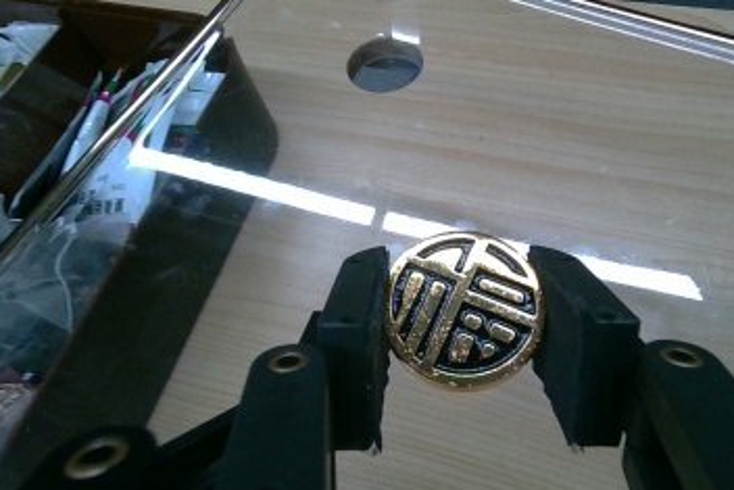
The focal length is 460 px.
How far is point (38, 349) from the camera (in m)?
0.175
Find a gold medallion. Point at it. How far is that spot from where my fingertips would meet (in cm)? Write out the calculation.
Where the fingertips would meet: at (456, 276), depth ≈ 11.2 cm
Gold medallion: at (466, 301), depth ≈ 8.7 cm
Forward = object depth − fingertip depth = 8.7 − 11.2 = -2.5 cm
Right of the fingertips ≈ 0.0 cm
Down from the fingertips ≈ 0.3 cm
Distance = √(forward² + right² + down²) = √((-2.5)² + 0.0² + 0.3²) = 2.5 cm
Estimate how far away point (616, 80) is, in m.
0.275
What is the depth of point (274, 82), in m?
0.296
